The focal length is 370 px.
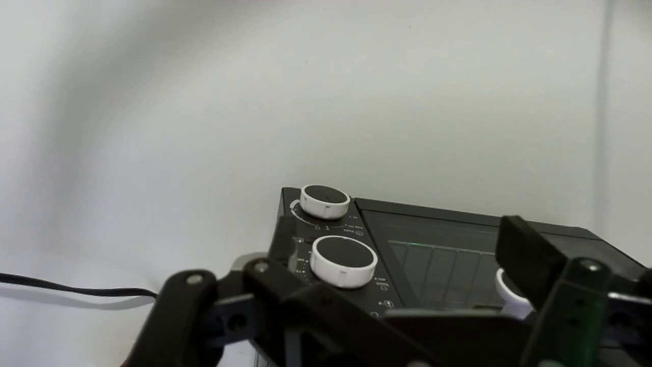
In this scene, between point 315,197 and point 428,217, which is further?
point 428,217

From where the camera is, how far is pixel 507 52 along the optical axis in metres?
0.373

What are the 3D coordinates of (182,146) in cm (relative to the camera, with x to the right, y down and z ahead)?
(-13.5, -3.6, 34.7)

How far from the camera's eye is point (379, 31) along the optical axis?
0.349 m

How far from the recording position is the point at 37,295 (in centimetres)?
36.2

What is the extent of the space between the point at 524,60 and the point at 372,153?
0.591ft

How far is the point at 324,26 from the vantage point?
34.1 cm

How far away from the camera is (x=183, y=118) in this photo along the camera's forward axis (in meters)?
0.341

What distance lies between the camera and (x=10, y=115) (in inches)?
12.62

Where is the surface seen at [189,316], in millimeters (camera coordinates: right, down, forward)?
(-34, 32, 92)

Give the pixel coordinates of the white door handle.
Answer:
[513, 298]

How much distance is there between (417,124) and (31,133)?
353 millimetres

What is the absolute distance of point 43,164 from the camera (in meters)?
0.334

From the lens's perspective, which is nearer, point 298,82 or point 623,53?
point 298,82

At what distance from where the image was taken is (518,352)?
0.272 feet

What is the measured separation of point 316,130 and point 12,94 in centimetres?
26.1

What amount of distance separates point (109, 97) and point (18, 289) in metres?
0.208

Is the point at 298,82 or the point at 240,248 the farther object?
the point at 240,248
